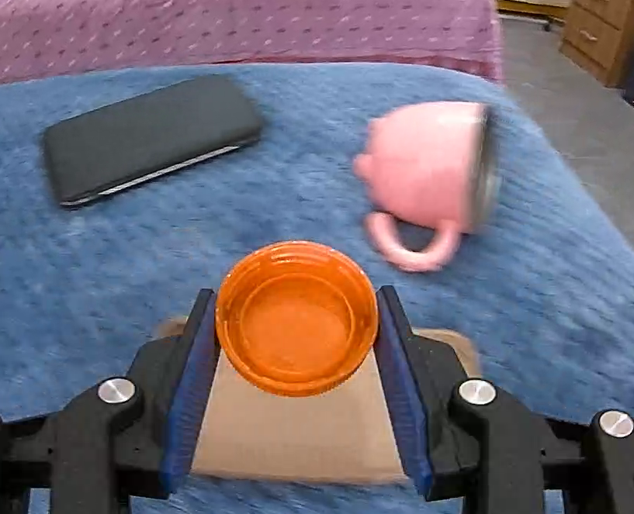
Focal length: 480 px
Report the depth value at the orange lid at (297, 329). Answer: 11.6 cm.
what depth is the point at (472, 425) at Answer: 7.4 cm.
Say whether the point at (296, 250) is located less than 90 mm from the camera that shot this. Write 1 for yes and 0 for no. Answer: 0
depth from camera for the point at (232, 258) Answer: 25.9 cm.
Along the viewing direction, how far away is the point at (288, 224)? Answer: 27.9 cm.
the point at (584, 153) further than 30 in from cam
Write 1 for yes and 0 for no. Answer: 1
